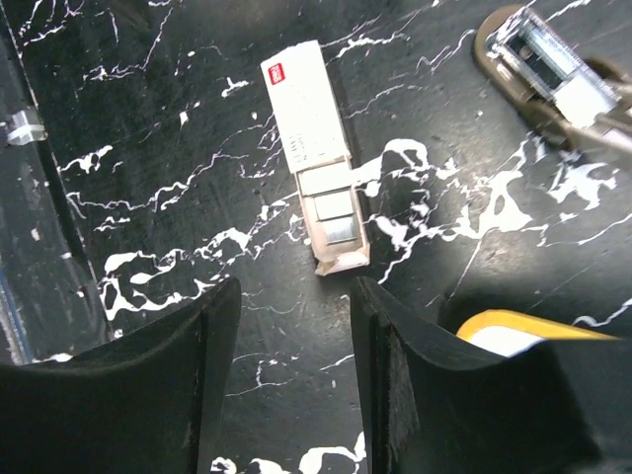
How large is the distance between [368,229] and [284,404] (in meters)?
0.112

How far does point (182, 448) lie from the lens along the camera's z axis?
0.261ft

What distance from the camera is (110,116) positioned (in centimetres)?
22.9

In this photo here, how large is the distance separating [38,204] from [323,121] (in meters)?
0.206

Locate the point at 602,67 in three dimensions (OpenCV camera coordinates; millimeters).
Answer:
(107, -65, 144)

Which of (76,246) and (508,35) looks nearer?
(508,35)

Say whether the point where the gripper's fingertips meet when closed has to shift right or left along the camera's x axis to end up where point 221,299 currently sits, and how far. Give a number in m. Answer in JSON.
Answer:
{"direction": "left", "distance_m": 0.020}

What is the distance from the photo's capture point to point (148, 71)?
0.218 m

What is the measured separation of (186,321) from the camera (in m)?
0.096

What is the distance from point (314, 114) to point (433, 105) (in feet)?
0.184

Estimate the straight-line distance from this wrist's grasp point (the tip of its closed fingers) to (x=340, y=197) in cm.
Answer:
6.1

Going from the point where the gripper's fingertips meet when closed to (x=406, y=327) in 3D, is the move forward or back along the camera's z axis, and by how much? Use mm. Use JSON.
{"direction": "back", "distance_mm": 58}

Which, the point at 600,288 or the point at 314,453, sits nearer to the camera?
the point at 600,288

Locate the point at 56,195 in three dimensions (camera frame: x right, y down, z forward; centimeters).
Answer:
(-16.9, -3.0, 25.0)

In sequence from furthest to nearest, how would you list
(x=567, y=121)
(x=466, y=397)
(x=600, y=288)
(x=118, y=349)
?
(x=600, y=288)
(x=567, y=121)
(x=118, y=349)
(x=466, y=397)

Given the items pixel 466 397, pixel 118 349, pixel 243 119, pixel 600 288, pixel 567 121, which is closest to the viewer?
pixel 466 397

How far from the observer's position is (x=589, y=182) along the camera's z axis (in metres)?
0.169

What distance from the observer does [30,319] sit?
268mm

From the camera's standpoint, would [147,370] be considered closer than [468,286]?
Yes

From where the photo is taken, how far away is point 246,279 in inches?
8.61

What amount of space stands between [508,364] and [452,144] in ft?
0.522

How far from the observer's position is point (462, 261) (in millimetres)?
187

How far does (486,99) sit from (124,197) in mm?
205

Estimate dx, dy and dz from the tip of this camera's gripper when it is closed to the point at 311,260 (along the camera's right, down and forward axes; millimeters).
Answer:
(5, -6, 58)

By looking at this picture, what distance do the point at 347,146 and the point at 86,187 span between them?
0.166m

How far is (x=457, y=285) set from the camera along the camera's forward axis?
0.189m

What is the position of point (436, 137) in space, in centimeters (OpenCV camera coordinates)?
(5.7, -4.9, 18.3)
